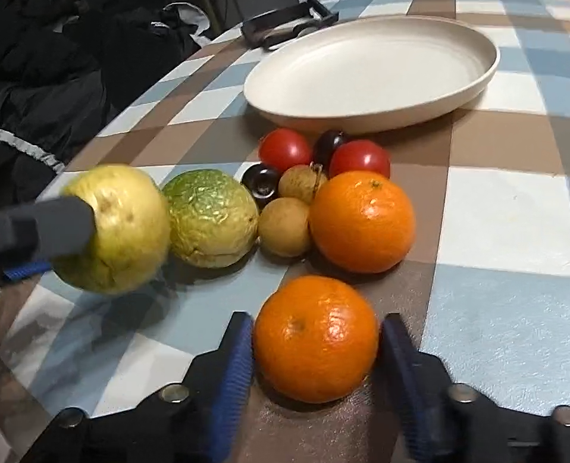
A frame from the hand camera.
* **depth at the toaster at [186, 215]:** no toaster in view
